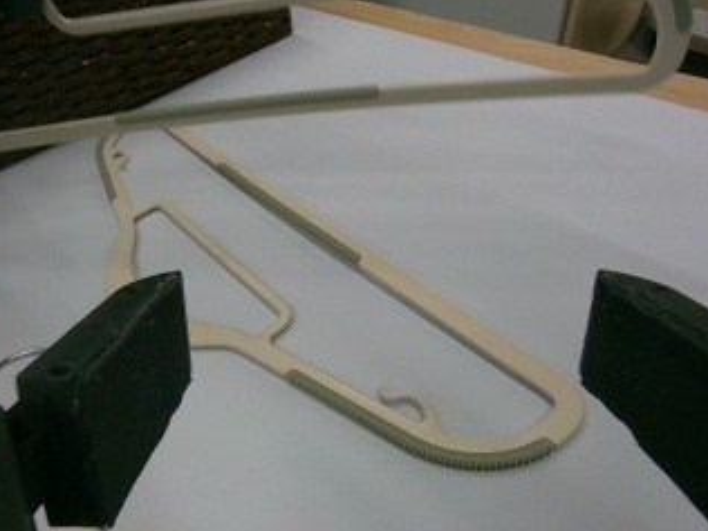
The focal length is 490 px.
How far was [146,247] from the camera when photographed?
1.012 feet

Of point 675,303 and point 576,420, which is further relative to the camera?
point 576,420

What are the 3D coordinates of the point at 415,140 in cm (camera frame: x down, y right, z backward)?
(-9.4, 4.6, -36.7)

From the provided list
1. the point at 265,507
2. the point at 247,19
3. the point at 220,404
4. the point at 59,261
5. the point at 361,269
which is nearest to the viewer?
the point at 265,507

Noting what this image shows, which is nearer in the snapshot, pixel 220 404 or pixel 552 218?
pixel 220 404

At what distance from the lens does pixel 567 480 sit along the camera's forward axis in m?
0.193

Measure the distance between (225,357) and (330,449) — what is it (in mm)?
74

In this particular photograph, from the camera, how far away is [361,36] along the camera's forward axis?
507 millimetres

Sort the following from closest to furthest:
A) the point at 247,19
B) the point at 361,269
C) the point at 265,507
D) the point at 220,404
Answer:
the point at 265,507 < the point at 220,404 < the point at 361,269 < the point at 247,19

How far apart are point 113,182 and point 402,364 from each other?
25.9 cm

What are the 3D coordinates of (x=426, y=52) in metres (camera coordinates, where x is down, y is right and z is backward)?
(-0.205, 0.070, -0.469)

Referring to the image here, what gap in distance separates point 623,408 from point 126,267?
0.919 ft

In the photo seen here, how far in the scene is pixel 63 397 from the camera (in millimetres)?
61

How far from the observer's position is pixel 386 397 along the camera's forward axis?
222 millimetres

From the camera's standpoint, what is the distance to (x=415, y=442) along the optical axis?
0.206 meters

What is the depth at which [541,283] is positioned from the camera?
0.263 meters

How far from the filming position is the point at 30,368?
6.3cm

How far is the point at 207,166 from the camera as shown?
1.200ft

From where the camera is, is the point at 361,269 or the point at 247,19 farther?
the point at 247,19

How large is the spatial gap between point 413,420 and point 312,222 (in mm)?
143

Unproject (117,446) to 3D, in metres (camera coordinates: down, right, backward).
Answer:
(0.026, -0.034, -0.069)

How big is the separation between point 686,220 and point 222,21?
41.8 centimetres

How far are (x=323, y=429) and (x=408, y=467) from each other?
0.040 m
